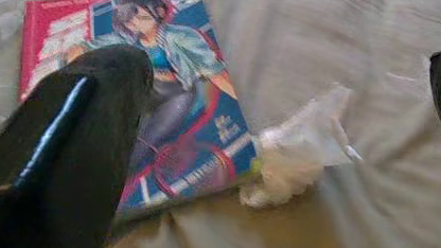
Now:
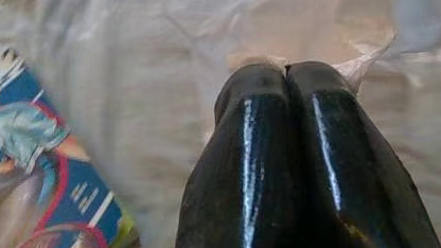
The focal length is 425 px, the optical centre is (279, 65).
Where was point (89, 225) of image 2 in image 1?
[224, 152]
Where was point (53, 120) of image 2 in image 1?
[212, 52]
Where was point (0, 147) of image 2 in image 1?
[168, 59]
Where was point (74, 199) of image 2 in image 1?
[216, 126]
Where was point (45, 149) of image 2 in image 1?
[202, 76]
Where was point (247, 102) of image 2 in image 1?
on the gripper
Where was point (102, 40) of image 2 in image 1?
out of view
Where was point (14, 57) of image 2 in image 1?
out of view
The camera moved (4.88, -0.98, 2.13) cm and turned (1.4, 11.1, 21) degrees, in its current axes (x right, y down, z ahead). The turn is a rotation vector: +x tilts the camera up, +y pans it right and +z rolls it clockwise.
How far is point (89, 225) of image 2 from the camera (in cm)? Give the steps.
Same point in image 1: (224, 152)
Lens distortion: small
Corrected for the turn = (224, 152) rotated by (-1.4, -11.1, -21) degrees = (178, 196)
Parallax in x = 178 - 89 = 89 px
Pixels from centre = 178 - 279 = -101 px
Depth = (focal length * move right - pixels from centre * move ahead) / parallax = (425 * 4.88 - (-101) * 2.13) / 89 = (2074 - (-215.13)) / 89 = 2289.13 / 89 = 25.7 cm
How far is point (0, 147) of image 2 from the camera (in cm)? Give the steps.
Same point in image 1: (168, 59)
Lens distortion: small
Corrected for the turn = (168, 59) rotated by (-1.4, -11.1, -21) degrees = (84, 128)
Parallax in x = 84 - 0 = 84 px
Pixels from centre = 84 - 279 = -195 px
Depth = (focal length * move right - pixels from centre * move ahead) / parallax = (425 * 4.88 - (-195) * 2.13) / 84 = (2074 - (-415.35)) / 84 = 2489.35 / 84 = 29.6 cm
